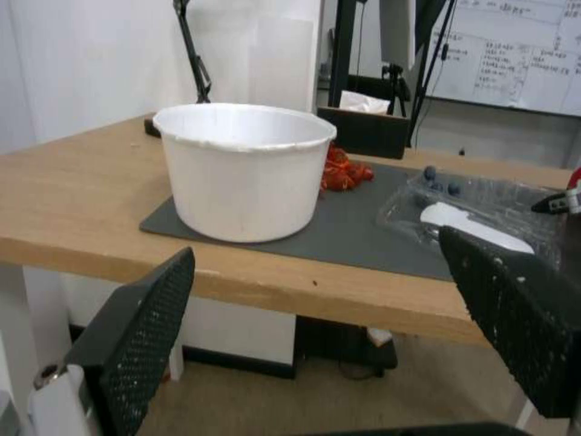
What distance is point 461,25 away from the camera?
227.3 centimetres

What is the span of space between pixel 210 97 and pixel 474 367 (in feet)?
4.657

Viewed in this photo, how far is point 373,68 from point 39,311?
8.298ft

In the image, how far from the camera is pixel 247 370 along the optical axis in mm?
1207

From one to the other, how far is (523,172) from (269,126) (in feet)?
2.298

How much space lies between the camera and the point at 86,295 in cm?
118.2

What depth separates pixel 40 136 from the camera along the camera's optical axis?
98.1 centimetres

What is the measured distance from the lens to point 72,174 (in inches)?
18.16

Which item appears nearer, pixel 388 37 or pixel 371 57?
pixel 388 37

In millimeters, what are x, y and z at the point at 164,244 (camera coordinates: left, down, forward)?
(138, 20, 322)

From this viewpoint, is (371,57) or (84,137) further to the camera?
(371,57)

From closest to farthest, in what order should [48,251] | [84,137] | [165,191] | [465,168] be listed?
[48,251] < [165,191] < [84,137] < [465,168]

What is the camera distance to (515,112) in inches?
106.21

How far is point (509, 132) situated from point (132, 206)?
334.3 cm

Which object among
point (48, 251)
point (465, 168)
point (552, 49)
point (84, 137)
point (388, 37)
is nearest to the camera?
point (48, 251)

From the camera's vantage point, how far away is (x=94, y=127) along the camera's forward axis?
0.955 metres

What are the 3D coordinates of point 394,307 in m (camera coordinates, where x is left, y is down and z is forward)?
(-0.097, 0.061, 0.274)

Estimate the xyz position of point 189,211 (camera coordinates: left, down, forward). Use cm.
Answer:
(11.3, -0.7, 33.2)

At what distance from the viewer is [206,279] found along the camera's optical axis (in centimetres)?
28.9

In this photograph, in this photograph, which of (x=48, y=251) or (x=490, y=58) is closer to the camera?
(x=48, y=251)

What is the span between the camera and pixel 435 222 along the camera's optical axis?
1.254 feet

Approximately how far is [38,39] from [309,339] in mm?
1231

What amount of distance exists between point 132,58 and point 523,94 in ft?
9.410
